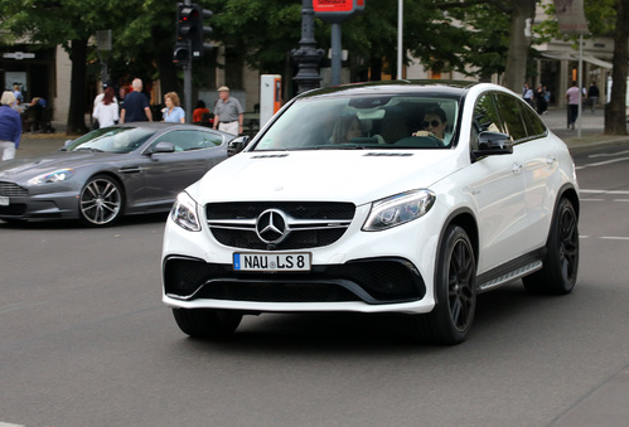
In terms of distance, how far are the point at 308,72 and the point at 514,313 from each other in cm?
1638

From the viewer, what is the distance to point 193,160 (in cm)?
1773

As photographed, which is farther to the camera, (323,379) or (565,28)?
(565,28)

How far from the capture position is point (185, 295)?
7.85 meters

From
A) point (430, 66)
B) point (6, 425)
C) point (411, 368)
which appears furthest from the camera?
point (430, 66)

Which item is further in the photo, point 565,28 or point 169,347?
point 565,28

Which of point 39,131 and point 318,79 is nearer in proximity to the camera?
point 318,79

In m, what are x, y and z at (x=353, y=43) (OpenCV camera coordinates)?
(1.10, -4.80, 36.20)

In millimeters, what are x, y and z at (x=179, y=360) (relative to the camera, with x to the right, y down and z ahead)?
(-806, 881, 7645)

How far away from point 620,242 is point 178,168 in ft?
20.7

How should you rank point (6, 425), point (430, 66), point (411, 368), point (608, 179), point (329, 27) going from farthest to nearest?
point (430, 66), point (329, 27), point (608, 179), point (411, 368), point (6, 425)

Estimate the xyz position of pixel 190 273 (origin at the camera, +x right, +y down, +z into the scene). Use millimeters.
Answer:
(-753, 369, 7805)

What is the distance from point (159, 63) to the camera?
1497 inches

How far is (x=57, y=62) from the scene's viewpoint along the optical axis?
193 feet

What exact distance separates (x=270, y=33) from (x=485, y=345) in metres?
27.4

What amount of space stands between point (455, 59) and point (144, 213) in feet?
87.7

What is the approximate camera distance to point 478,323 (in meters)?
8.80

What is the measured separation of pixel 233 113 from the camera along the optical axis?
25.9 metres

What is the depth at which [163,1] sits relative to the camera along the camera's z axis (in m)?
33.9

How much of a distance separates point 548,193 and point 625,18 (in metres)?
35.2

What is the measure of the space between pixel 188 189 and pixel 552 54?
7024cm

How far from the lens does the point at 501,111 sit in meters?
9.56

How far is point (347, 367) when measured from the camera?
738 cm
